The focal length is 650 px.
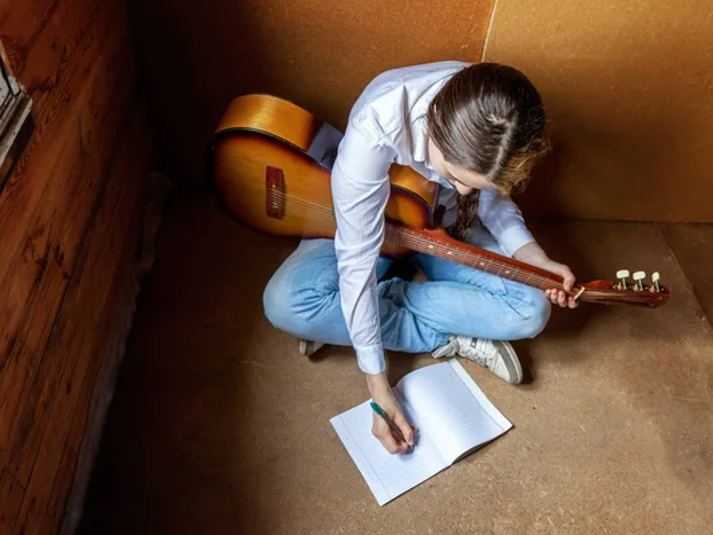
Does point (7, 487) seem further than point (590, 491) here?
No

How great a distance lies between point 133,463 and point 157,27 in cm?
89

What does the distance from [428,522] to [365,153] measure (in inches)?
26.5

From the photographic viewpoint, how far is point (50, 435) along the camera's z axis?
3.35 feet

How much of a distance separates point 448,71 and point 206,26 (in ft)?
1.86

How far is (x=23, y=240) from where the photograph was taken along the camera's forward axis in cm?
91

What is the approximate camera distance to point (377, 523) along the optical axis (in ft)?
3.87

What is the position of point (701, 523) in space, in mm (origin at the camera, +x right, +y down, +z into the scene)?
(652, 484, 1215)

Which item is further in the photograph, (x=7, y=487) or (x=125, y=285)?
(x=125, y=285)

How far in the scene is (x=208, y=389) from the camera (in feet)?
4.42

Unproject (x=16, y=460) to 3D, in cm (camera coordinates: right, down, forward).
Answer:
(-47, 27, 91)

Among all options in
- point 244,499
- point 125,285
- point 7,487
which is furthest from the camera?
point 125,285

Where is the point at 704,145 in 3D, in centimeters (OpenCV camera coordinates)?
(85, -30, 157)

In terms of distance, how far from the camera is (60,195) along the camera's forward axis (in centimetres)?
105

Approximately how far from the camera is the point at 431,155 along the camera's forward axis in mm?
1079

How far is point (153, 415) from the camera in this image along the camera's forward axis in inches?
51.2

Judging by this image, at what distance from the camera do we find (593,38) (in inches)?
53.1

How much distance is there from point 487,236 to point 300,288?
1.40 ft

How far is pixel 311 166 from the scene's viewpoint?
124cm

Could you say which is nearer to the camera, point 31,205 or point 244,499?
point 31,205

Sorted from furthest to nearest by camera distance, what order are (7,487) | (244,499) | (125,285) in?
(125,285), (244,499), (7,487)

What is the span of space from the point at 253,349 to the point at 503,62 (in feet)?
2.70

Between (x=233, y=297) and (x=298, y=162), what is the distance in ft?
1.36
